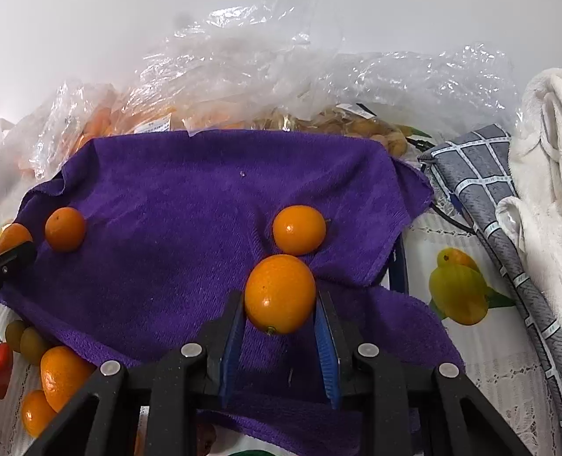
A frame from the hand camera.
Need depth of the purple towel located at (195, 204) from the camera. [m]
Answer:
0.212 metres
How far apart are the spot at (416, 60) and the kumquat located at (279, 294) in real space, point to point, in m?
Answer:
0.202 metres
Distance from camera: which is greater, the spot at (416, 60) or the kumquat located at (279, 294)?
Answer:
the spot at (416, 60)
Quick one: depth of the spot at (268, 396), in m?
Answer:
0.090 metres
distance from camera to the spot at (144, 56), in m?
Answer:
0.276 metres
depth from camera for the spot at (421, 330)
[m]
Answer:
0.099 metres
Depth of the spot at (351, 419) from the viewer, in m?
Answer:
0.080 metres
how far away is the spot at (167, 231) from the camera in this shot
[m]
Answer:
0.193 metres
